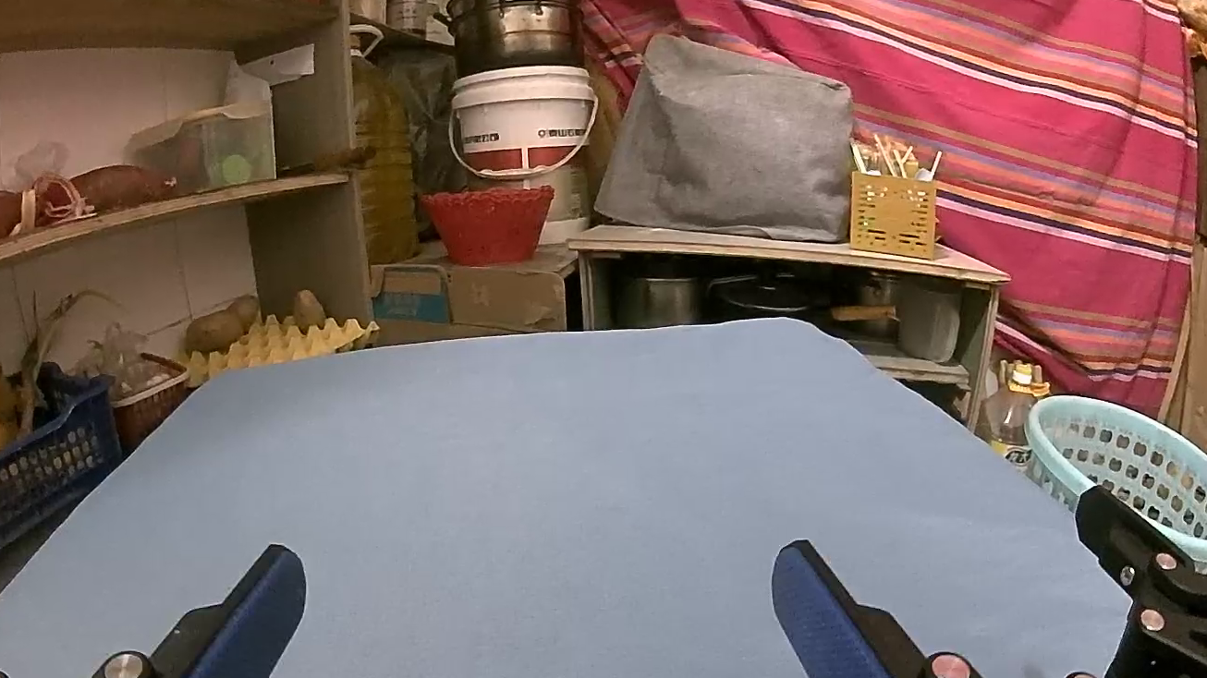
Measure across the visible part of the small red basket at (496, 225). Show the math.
Physical size: about 18.2 cm
Opposite edges: (437, 231), (543, 221)
Size in pixels = sqrt((543 - 437)^2 + (231 - 221)^2) = 106 px
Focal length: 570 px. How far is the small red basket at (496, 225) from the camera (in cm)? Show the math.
Distance from the camera = focal length * physical size / size in pixels = 570 * 18.2 / 106 = 97.9 cm
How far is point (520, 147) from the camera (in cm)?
105.4
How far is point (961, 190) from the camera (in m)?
0.938
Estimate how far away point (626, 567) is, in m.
0.284
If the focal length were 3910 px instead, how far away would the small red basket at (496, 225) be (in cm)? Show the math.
Distance from the camera = focal length * physical size / size in pixels = 3910 * 18.2 / 106 = 671.3 cm
